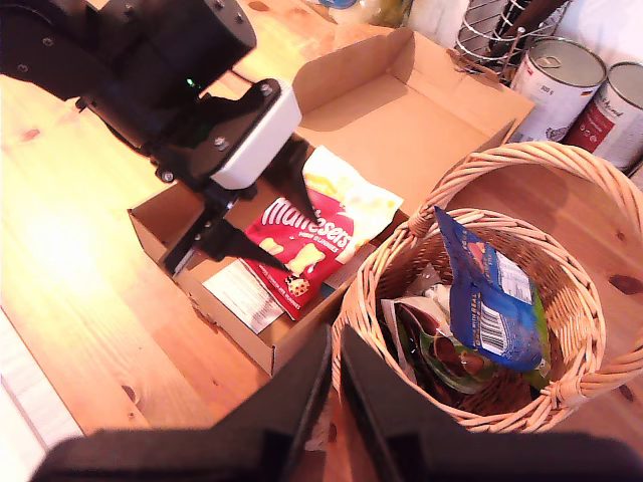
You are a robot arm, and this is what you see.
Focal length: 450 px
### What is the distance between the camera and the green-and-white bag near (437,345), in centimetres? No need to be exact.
38 centimetres

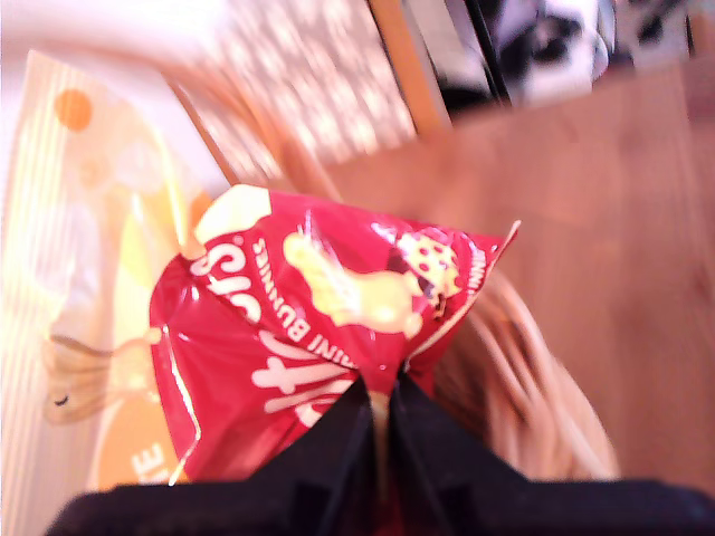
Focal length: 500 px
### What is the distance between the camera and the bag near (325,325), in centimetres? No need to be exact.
12 centimetres

